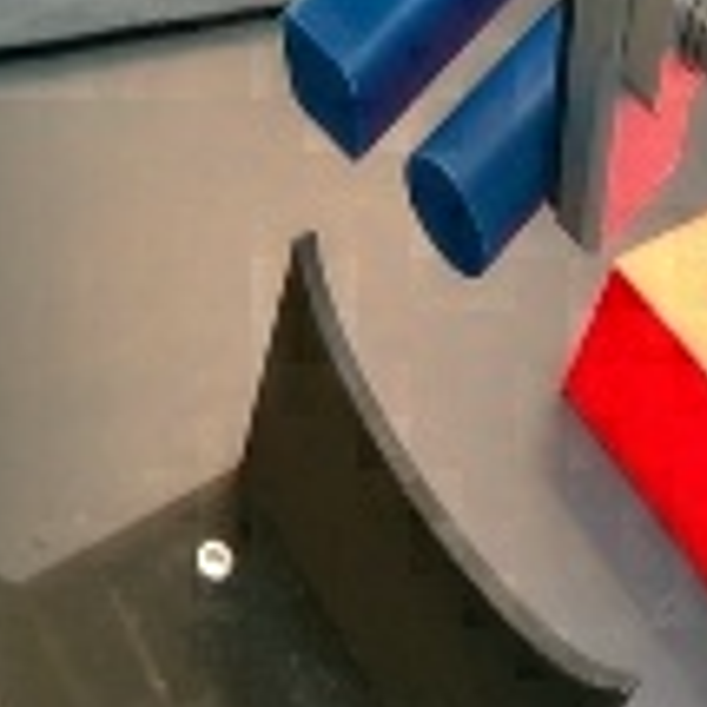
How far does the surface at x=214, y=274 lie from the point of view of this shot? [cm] Maybe 36.9 cm.
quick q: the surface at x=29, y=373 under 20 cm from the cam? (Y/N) N.
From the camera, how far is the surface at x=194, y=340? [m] Close to 0.349 m.
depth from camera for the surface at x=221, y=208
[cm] I'd estimate 39.0 cm.
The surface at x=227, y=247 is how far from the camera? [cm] Estimated at 37.9 cm.
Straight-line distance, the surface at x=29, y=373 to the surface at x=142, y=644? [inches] roughly 3.3 in
